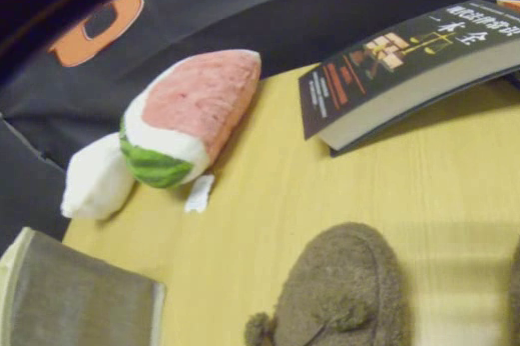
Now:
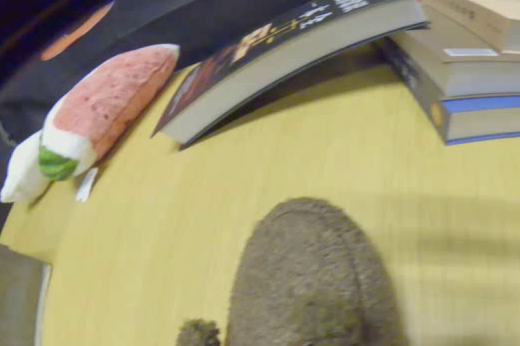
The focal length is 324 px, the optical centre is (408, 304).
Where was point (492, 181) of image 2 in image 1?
out of view
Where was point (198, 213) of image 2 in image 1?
[396, 220]
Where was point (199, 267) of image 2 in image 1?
[424, 273]
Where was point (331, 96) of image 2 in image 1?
[482, 112]
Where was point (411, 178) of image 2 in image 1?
out of view
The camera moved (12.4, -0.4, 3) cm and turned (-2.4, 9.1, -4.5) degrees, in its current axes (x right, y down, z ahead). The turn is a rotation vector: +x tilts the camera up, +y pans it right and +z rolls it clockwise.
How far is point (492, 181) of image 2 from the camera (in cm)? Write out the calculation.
In image 1: out of view, so can't triangulate
Depth ≈ 20.7 cm
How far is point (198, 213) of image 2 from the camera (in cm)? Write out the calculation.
In image 1: (396, 220)
Lens distortion: too large to triangulate
Depth ≈ 20.4 cm
